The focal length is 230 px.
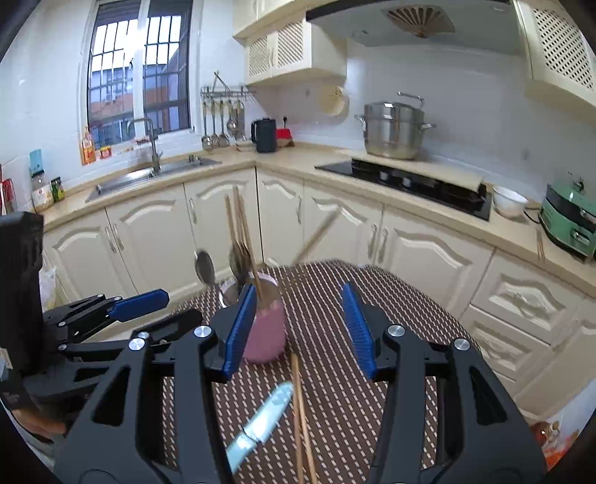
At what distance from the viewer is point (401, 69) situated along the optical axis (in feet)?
3.092

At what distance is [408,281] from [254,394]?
2.200 ft

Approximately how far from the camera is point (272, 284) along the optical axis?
0.299m

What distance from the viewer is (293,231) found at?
118.6cm

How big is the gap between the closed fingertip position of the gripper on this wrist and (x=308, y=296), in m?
0.306

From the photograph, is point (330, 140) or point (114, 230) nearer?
point (114, 230)

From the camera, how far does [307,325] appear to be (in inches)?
14.19

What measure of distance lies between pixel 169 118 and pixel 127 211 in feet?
3.009

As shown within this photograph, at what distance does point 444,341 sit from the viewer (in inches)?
11.80

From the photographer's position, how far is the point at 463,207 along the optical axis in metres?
0.620

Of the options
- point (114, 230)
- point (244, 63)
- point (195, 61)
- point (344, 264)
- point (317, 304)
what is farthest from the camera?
point (244, 63)

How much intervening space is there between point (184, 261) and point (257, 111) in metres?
1.314

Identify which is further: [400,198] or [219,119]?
[219,119]

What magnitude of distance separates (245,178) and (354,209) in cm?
69.0

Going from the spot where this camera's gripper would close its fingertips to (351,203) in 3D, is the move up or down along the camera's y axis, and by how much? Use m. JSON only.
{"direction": "up", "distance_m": 0.139}

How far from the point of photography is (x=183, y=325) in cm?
12.7

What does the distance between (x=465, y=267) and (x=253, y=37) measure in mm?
1937

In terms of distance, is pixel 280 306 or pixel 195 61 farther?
pixel 195 61

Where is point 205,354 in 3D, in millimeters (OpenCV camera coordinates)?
(-33, 45, 69)

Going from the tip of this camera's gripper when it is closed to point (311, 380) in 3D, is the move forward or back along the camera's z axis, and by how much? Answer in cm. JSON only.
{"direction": "forward", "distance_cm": 13.9}

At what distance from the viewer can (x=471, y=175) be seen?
0.766 m

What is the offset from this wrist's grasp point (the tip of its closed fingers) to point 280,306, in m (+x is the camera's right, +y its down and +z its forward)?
(-0.025, 0.057, 0.145)

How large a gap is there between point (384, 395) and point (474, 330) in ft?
1.965

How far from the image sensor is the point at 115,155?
3.683ft

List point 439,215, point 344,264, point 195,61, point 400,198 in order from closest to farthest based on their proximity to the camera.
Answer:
1. point 344,264
2. point 439,215
3. point 400,198
4. point 195,61

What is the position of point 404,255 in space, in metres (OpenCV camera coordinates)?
(0.362, 0.087, 0.734)

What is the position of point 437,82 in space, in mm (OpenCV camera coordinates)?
(703, -751, 833)
